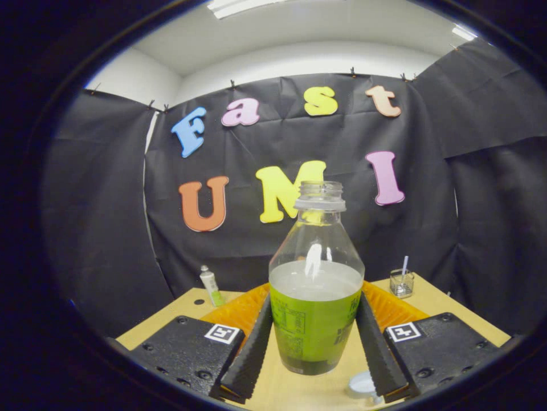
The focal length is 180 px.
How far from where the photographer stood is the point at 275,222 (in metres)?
0.837

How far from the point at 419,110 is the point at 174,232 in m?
1.649

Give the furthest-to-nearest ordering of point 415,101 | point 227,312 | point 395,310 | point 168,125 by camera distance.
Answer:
1. point 168,125
2. point 415,101
3. point 227,312
4. point 395,310

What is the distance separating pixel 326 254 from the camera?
96 mm

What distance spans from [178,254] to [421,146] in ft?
4.917

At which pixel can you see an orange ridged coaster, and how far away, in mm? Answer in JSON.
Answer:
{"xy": [394, 308], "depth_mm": 75}

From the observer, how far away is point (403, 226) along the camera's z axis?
0.699 meters

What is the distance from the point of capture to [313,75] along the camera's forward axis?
0.876 metres

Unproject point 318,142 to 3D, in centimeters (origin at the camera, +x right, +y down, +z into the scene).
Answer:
(21.2, -36.0, 84.2)

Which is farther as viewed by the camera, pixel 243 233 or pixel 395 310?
pixel 243 233

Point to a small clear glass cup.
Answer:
(401, 283)

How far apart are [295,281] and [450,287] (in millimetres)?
1250

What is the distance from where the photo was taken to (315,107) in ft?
2.815

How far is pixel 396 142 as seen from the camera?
724mm

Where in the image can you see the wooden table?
(305, 391)

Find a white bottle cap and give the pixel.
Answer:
(362, 384)

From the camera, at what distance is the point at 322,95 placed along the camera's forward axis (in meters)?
0.856

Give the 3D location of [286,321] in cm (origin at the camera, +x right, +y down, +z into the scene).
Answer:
(0.4, 8.2, 9.2)

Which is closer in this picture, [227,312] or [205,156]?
[227,312]

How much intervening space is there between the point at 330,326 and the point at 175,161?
1.167 m

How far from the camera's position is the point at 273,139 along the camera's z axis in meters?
0.889
